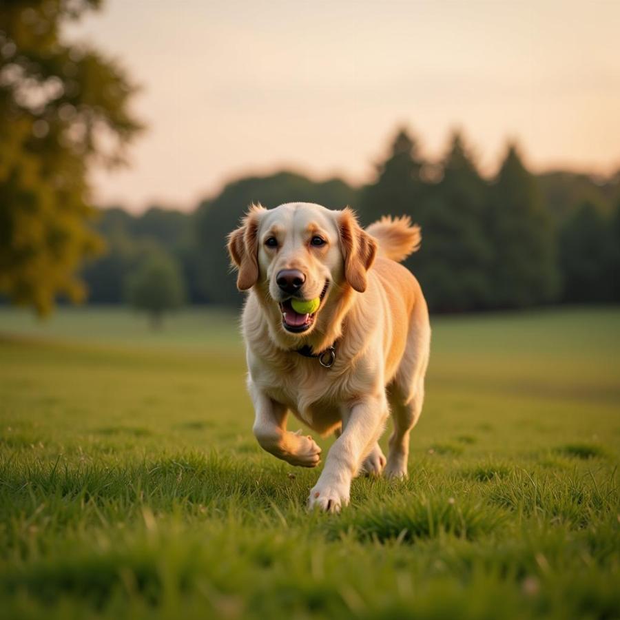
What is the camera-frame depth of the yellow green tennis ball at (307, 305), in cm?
422.7
